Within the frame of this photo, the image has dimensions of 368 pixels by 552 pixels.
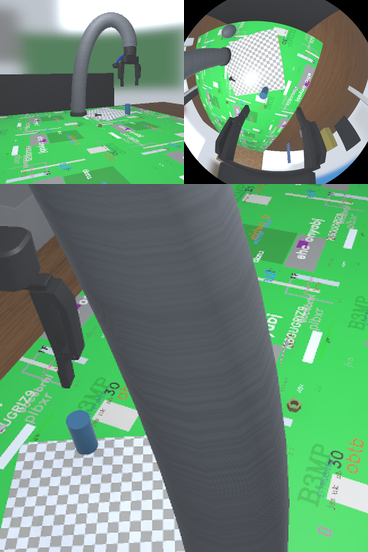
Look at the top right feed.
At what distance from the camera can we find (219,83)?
0.271 metres

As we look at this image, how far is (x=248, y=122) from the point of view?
1.303 ft

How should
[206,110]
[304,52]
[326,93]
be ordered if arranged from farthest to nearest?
[326,93], [206,110], [304,52]

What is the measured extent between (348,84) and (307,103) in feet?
4.529

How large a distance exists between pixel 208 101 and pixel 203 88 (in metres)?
0.125

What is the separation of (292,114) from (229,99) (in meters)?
0.376

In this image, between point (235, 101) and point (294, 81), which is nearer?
point (294, 81)

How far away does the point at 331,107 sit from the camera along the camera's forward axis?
126.1cm

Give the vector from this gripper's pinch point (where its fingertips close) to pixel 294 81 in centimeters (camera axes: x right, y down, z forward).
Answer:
(8.8, -8.0, 12.7)

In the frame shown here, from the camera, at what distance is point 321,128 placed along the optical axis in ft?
5.584

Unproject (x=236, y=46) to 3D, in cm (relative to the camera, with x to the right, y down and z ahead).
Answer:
(-16.6, -19.4, 19.1)

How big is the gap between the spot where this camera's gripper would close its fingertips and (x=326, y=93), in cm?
141.6

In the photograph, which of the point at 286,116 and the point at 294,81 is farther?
the point at 286,116

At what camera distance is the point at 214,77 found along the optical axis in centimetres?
25.2

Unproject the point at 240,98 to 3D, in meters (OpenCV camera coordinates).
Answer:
(-0.185, 0.036, 0.308)

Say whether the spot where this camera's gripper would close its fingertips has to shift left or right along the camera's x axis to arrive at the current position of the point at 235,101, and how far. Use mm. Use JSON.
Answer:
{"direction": "left", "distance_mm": 221}

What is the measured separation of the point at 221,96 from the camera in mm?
309

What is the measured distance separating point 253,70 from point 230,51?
0.153 metres

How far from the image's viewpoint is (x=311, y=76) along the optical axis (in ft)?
0.818

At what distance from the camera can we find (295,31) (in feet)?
0.550

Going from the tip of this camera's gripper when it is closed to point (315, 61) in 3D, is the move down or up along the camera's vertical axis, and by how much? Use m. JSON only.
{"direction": "up", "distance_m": 0.169}

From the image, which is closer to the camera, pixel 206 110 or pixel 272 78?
pixel 272 78

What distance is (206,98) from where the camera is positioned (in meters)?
0.330

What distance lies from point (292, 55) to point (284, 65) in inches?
2.12

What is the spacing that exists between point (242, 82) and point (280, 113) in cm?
25.2

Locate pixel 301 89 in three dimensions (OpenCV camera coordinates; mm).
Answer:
(116, -13, 277)

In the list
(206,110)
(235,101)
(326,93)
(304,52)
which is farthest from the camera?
(326,93)
